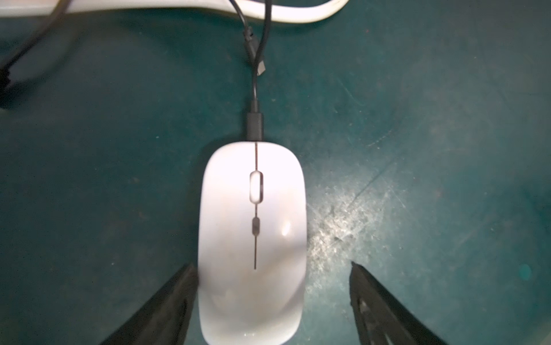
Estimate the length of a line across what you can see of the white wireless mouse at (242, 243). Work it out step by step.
Actual size ≈ 5.4 cm
Edge pixels: (198, 243), (306, 243)
Size in pixels = 306 - 198 = 108 px
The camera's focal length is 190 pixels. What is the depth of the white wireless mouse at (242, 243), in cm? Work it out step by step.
Depth = focal length * actual size / size in pixels = 190 * 5.4 / 108 = 9.5 cm
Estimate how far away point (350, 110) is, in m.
0.130
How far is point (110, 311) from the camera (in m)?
0.107
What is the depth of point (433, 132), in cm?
13.8
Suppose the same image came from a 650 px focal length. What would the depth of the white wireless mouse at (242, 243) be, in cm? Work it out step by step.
Depth = focal length * actual size / size in pixels = 650 * 5.4 / 108 = 32.5 cm
